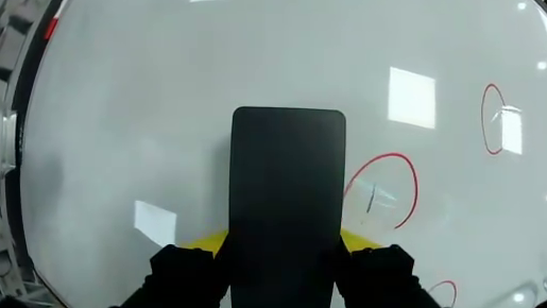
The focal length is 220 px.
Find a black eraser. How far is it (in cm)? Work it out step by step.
Pixel: (286, 214)
Endpoints: (228, 217), (340, 224)
Span in pixels = √((340 - 228)² + (224 - 217)²) = 112 px
Real span ≈ 4.7 cm
Depth = focal length · real span / span in pixels = 220 · 4.7 / 112 = 9.2 cm
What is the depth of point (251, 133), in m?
0.09
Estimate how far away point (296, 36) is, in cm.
13.1
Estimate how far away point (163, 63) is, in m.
0.14
